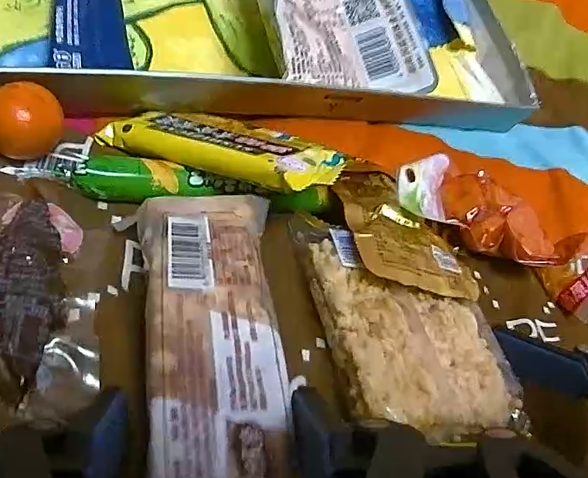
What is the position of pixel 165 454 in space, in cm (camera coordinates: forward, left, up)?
(12.3, 2.9, -5.0)

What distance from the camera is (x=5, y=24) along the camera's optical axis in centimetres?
24.9

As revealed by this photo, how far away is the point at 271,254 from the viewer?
0.748ft

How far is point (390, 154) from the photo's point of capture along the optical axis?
12.50 inches

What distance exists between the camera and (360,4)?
33.1cm

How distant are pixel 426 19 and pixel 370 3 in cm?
9.4

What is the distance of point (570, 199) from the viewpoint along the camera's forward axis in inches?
13.44

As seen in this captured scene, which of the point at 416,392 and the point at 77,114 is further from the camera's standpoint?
the point at 77,114

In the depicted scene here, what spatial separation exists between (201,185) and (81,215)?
5.1cm

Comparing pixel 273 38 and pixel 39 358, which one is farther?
pixel 273 38

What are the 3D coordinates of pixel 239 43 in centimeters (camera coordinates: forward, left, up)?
(31.0, 2.8, 11.0)

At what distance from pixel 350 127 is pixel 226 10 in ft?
0.327

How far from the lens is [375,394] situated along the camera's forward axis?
0.188 m

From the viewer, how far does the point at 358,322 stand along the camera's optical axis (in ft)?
0.681

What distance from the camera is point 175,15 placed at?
29.9 centimetres

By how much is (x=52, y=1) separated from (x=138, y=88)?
0.263ft

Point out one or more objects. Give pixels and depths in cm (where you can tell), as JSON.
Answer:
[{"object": "bar", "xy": [217, 351]}, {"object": "tray", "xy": [252, 100], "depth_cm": 27.4}]

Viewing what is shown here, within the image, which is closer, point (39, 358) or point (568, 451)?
point (39, 358)
